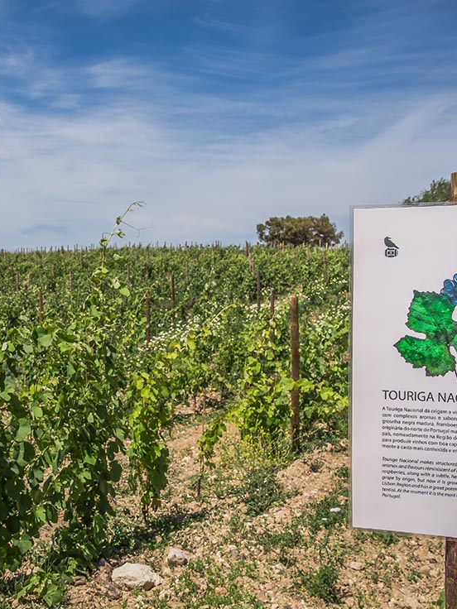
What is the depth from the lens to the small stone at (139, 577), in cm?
435.2
